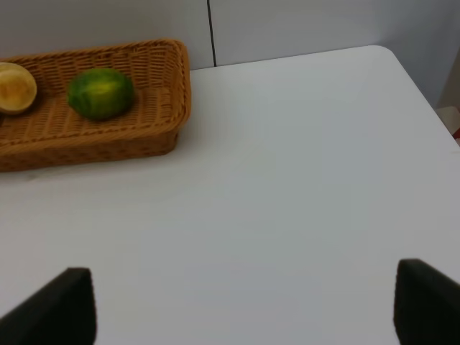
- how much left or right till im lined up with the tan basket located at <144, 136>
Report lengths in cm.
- 8.8 cm to the left
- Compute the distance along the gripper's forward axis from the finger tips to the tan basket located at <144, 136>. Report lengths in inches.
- 14.4 in
